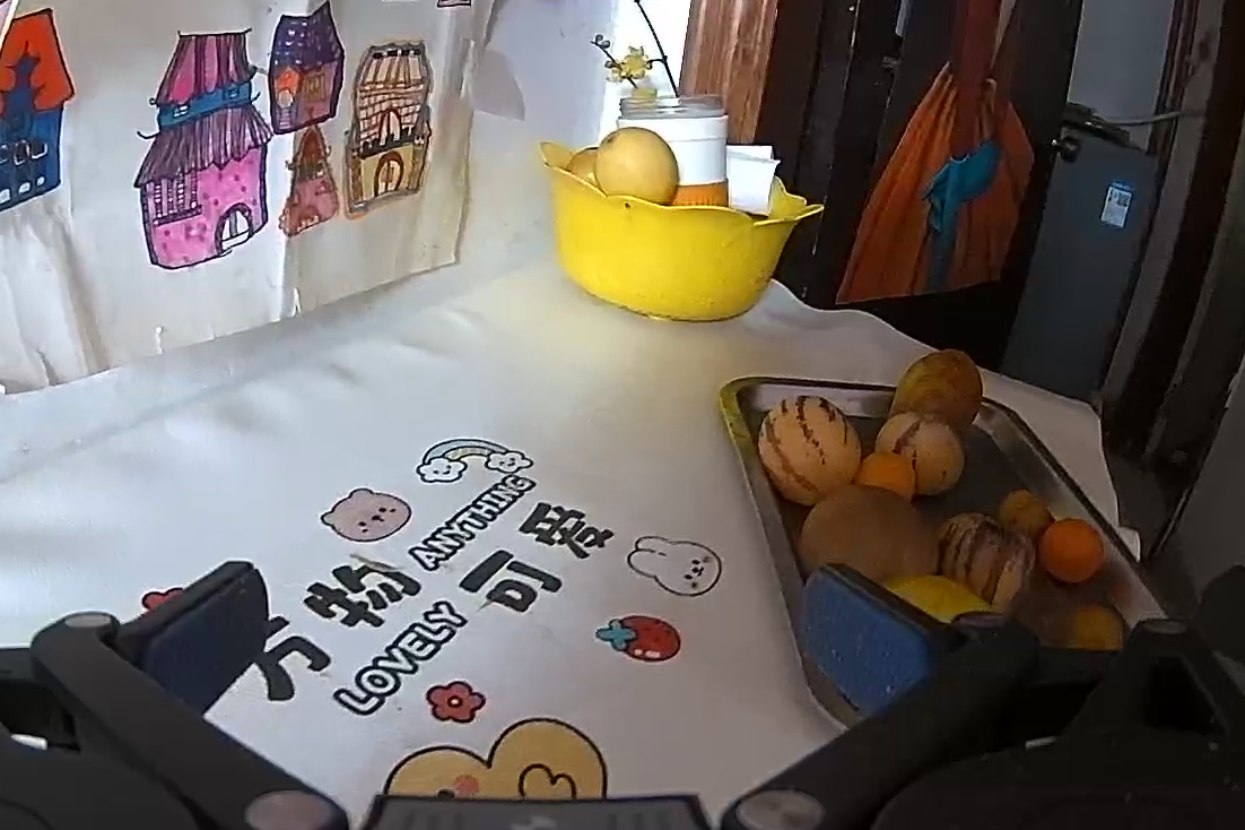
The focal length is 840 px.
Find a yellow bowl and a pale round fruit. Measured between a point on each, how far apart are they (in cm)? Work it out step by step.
Yellow bowl: at (698, 264), depth ~ 57.2 cm
Pale round fruit: at (636, 162), depth ~ 53.7 cm
Gap in the image plane ~ 7.8 cm
Depth gap = 57.2 - 53.7 = 3.5 cm
Straight-line distance = sqrt(gap in the image plane**2 + depth gap**2) = sqrt(7.8**2 + 3.5**2) = 8.5 cm
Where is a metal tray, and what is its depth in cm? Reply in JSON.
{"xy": [1007, 458], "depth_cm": 46.0}
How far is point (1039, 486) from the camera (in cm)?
42.2
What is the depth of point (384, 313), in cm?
54.3
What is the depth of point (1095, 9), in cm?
185.3
